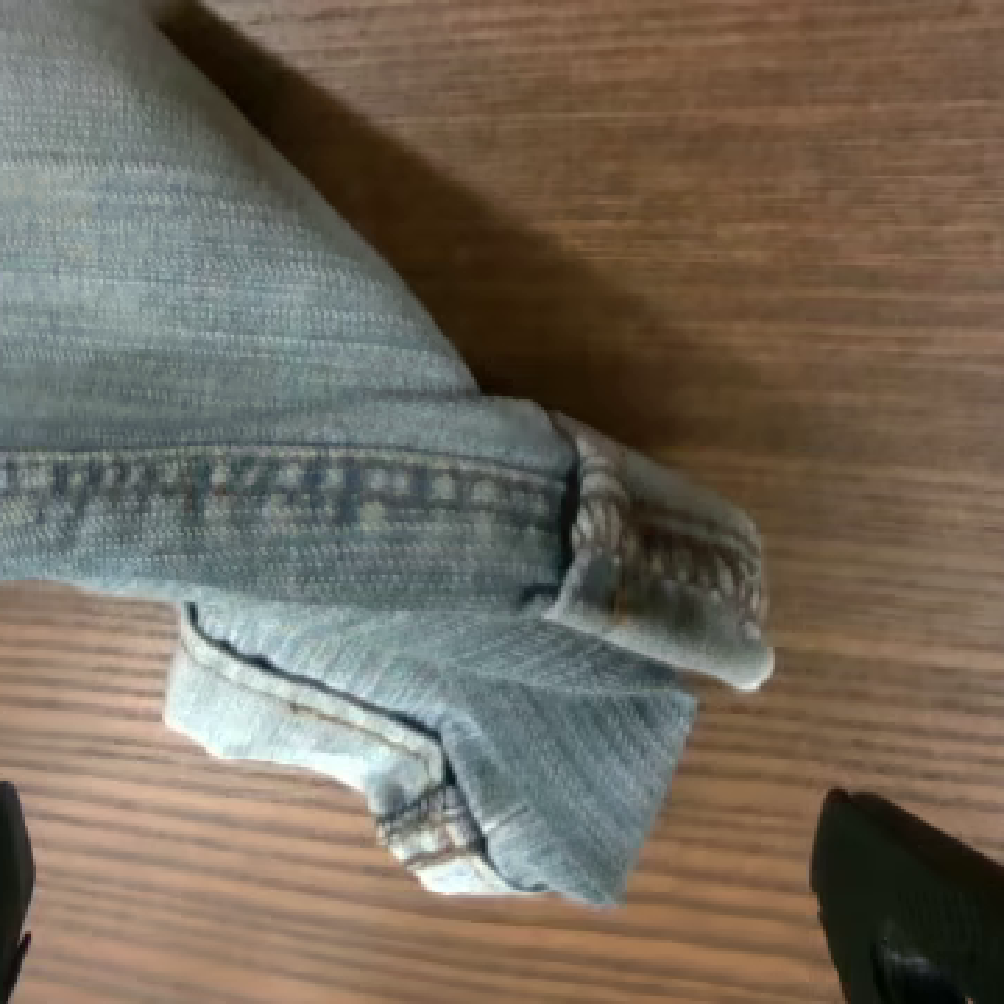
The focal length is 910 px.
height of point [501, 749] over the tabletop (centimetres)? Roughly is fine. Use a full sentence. Relative to the tabletop, the height of point [501, 749] is 3 cm.
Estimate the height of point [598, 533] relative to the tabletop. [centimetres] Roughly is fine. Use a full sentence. Measured up from the tabletop, point [598, 533] is at 4 cm.
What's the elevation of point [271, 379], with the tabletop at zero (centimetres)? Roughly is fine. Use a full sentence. Point [271, 379] is 3 cm above the tabletop.
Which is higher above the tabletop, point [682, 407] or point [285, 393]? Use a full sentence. The one that's higher is point [285, 393].
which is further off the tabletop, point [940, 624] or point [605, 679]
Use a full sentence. Of point [940, 624] and point [605, 679], point [605, 679] is higher.
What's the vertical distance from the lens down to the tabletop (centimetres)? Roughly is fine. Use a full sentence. The lens's height over the tabletop is 13 cm.
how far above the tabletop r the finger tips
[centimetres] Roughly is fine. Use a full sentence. The fingertips are 6 cm off the tabletop.
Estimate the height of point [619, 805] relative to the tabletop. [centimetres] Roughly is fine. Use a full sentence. Measured up from the tabletop, point [619, 805] is at 3 cm.
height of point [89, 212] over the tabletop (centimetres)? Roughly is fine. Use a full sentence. Measured up from the tabletop, point [89, 212] is at 3 cm.
